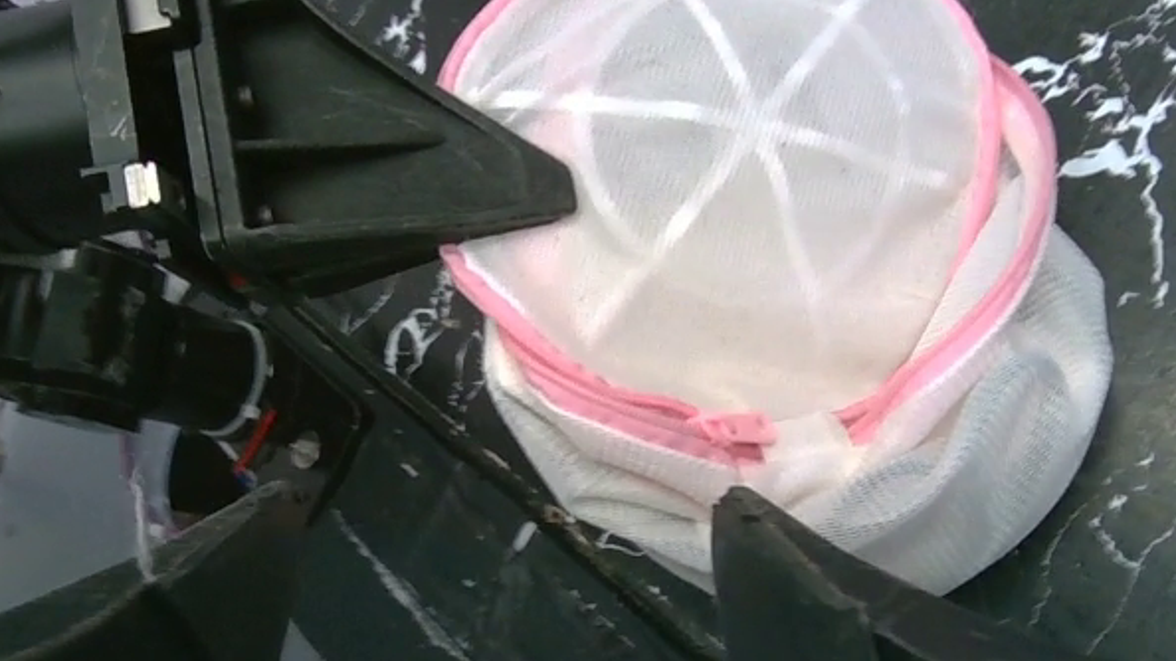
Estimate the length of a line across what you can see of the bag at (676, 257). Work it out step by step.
Real size ≈ 16.9 cm
Opposite edges: (444, 257), (1083, 257)
Size in the image = 1083 − 444 = 639 px
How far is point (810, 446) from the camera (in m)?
0.193
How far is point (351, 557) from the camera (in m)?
0.407
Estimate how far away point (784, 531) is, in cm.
11.7
